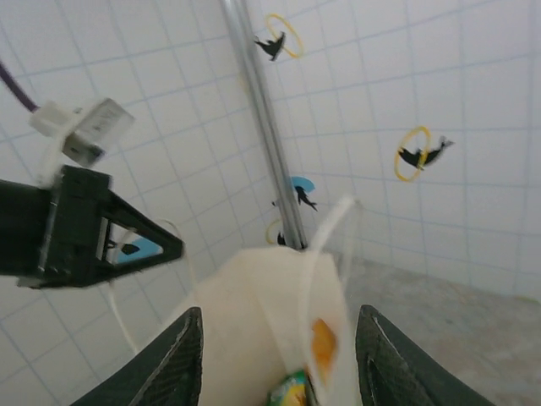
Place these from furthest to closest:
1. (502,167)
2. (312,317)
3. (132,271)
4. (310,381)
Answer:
(502,167)
(312,317)
(310,381)
(132,271)

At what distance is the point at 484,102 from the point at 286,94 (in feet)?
1.249

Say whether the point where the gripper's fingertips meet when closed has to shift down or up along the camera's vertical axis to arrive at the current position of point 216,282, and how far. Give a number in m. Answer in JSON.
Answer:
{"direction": "down", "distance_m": 0.047}

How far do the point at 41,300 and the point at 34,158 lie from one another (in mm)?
223

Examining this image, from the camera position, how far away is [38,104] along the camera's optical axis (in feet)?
1.604

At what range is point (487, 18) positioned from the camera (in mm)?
424

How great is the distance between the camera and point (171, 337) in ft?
0.242

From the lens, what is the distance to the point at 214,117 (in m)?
0.696

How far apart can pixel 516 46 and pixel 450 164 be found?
0.600ft

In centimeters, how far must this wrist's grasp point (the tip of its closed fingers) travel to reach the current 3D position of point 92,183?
15.7

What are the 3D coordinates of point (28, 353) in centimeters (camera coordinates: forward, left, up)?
(51.4, 38.6, -23.6)

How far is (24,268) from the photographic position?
18.4cm

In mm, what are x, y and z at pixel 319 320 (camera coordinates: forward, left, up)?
(367, -51, -129)

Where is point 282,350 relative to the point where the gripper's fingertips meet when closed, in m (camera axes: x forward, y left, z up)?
(0.318, -0.009, -0.149)

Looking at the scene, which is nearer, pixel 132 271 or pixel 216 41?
pixel 132 271

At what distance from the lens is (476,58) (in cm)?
45.0

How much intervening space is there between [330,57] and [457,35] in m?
0.214

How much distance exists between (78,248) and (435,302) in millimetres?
569

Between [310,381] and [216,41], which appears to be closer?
[310,381]

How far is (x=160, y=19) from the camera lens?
59.5cm

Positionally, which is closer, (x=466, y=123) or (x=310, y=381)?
(x=310, y=381)

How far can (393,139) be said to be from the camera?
588 millimetres

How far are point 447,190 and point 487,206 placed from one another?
2.52 inches

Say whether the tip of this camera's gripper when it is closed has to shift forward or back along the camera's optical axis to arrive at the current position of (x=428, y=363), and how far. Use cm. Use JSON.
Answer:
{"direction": "back", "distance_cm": 3.3}

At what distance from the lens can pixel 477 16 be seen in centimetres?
43.0

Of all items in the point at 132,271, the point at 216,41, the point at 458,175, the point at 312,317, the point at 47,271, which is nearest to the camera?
the point at 47,271

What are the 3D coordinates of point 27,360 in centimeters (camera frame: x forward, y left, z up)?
(51.4, 38.7, -24.7)
